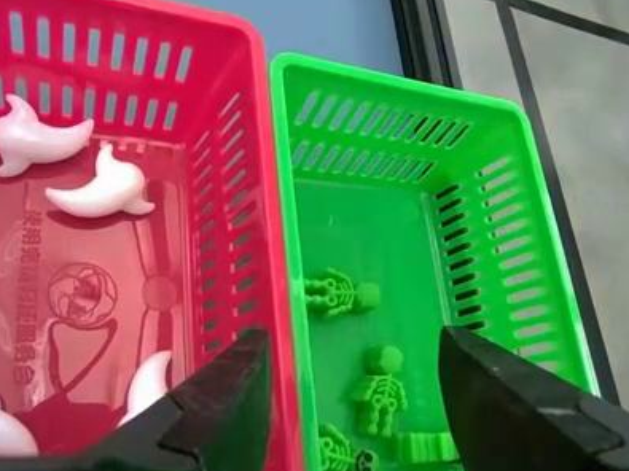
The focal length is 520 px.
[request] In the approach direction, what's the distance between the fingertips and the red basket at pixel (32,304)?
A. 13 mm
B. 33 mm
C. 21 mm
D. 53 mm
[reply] D. 53 mm
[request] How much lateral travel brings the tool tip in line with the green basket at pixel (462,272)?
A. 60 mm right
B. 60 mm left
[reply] A. 60 mm right
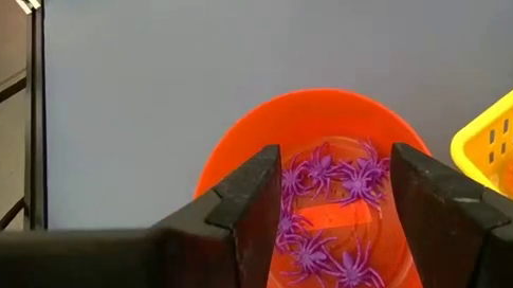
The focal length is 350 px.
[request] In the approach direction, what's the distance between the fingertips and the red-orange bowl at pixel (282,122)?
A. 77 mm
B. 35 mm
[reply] A. 77 mm
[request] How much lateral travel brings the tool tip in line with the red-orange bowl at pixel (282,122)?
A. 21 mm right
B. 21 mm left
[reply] B. 21 mm left
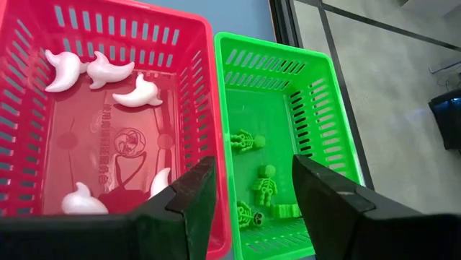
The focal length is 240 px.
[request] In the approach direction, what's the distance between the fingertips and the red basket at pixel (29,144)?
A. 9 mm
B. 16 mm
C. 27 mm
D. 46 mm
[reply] C. 27 mm
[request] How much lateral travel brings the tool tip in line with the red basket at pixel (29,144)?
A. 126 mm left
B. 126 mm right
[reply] A. 126 mm left
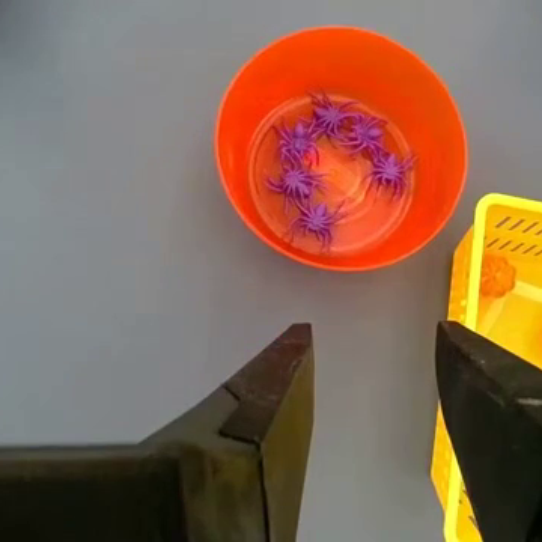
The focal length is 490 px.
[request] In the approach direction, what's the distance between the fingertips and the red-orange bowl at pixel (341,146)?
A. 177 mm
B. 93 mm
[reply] A. 177 mm
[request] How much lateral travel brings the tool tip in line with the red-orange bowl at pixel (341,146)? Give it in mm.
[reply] 2 mm left.
